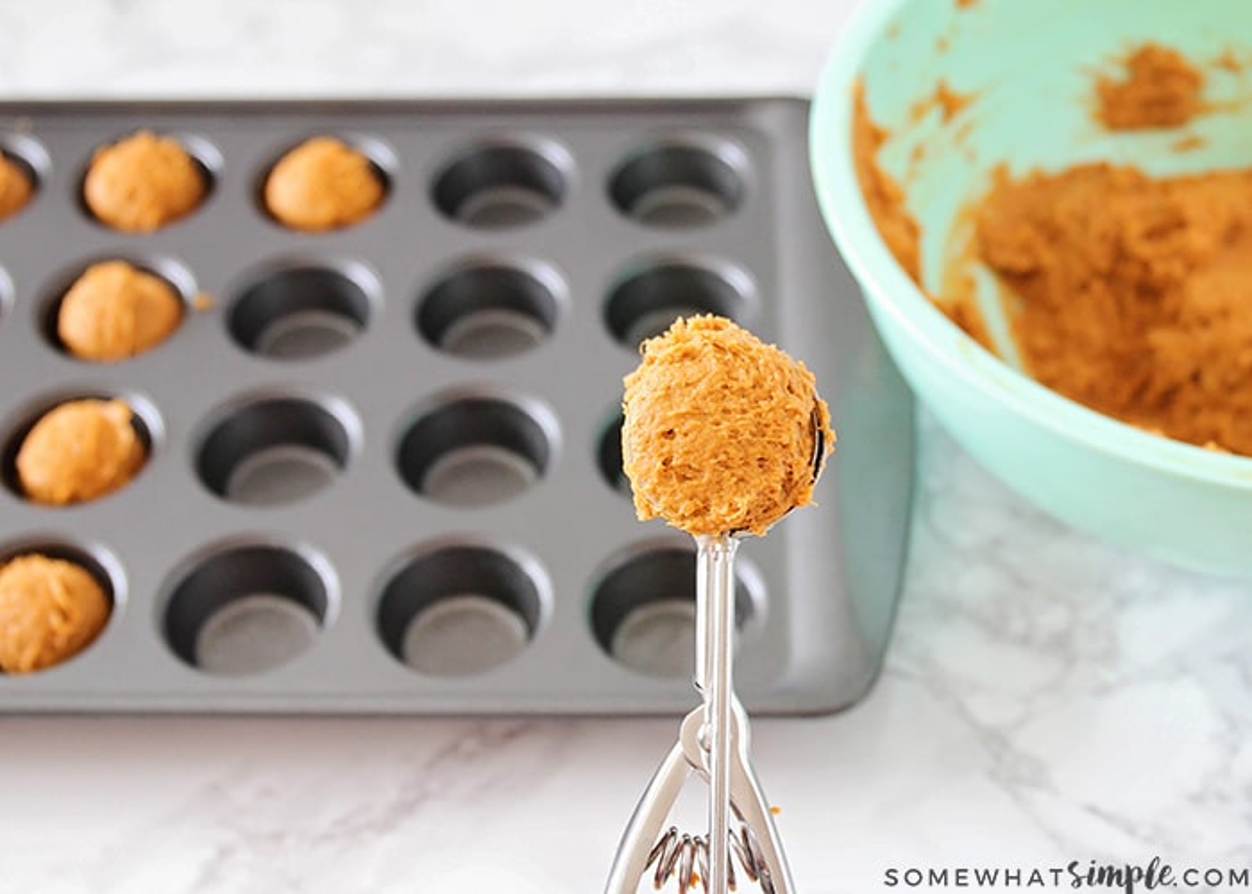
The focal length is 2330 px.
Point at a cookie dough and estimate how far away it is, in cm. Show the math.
Position in the image: (721, 430)
Edge pixels: (676, 320), (762, 533)
Span in pixels = √((762 - 676)² + (533 - 320)²) = 230 px
Actual span ≈ 4.3 cm
Distance from the camera = focal length × actual span / span in pixels = 2330 × 4.3 / 230 = 43.6 cm
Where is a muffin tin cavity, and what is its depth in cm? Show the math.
Position in the image: (662, 608)
Edge pixels: (591, 617), (764, 598)
Span in pixels = √((764 - 591)² + (617 - 598)²) = 174 px
Actual span ≈ 4.8 cm
Distance from the camera = focal length × actual span / span in pixels = 2330 × 4.8 / 174 = 64.3 cm
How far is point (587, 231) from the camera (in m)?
0.704
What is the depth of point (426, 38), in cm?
80.0
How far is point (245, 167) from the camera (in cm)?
72.2
